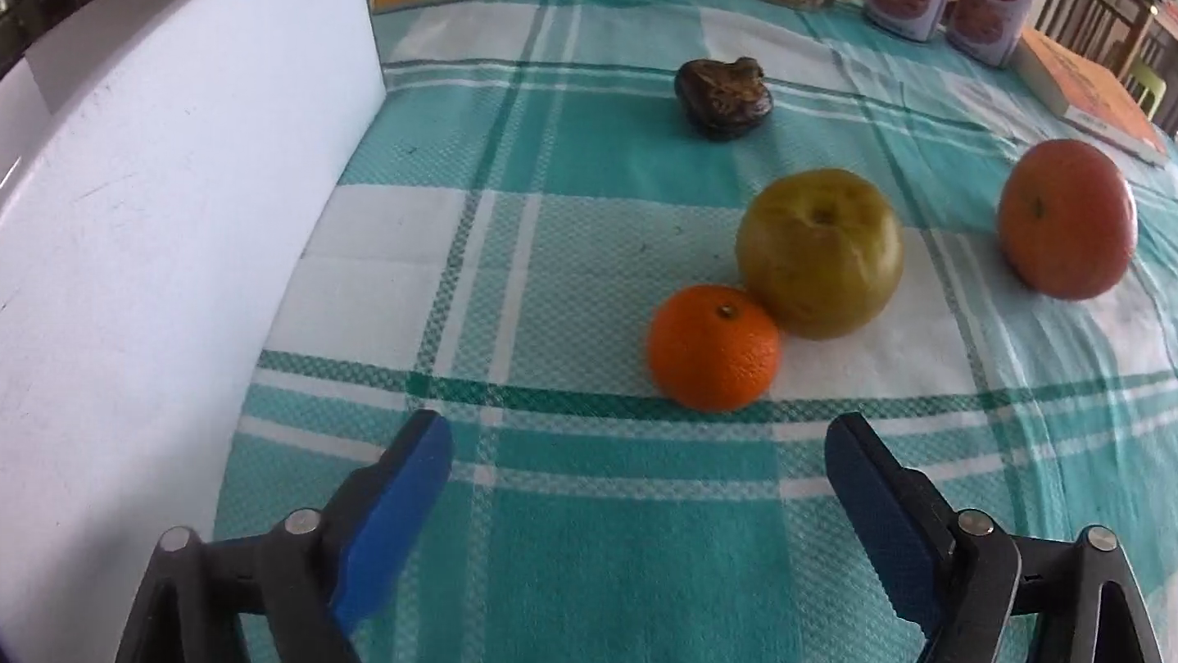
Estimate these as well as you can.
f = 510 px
The answer for where the big red-orange fruit at (1066, 219) is vertically in the image relative to the dark wrinkled fruit at (722, 97) is down.
To place the yellow-green pear at the big red-orange fruit at (1066, 219), the robot would have to move it horizontally to the right in the image.
Carrying the big red-orange fruit at (1066, 219) to the small tangerine means a horizontal move to the left in the frame.
The big red-orange fruit at (1066, 219) is the target; the vertical direction the small tangerine needs to travel in the image is up.
